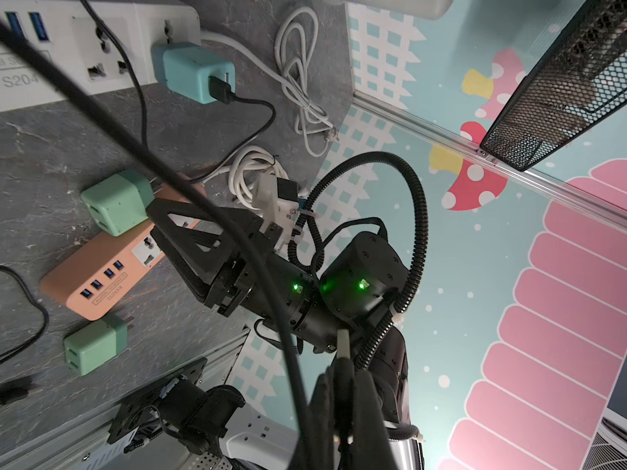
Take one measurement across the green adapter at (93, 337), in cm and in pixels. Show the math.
Real size ~ 4.2 cm
Edge pixels: (86, 326), (107, 360)
Size in the image = sqrt((107 - 86)**2 + (360 - 326)**2) = 40 px
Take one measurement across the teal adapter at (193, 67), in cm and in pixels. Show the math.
Real size ~ 4.0 cm
Edge pixels: (182, 94), (202, 47)
Size in the image = sqrt((202 - 182)**2 + (94 - 47)**2) = 51 px
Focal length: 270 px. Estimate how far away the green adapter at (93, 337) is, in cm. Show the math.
Distance from the camera = focal length * real size / size in the image = 270 * 4.2 / 40 = 28.4 cm
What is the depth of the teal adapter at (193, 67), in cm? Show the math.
Distance from the camera = focal length * real size / size in the image = 270 * 4.0 / 51 = 21.2 cm
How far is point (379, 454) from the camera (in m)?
0.062
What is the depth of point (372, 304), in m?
0.225
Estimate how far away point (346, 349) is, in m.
0.105
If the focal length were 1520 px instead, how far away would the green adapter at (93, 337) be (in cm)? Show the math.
Distance from the camera = focal length * real size / size in the image = 1520 * 4.2 / 40 = 159.6 cm
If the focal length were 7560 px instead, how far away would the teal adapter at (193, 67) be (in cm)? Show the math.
Distance from the camera = focal length * real size / size in the image = 7560 * 4.0 / 51 = 592.9 cm
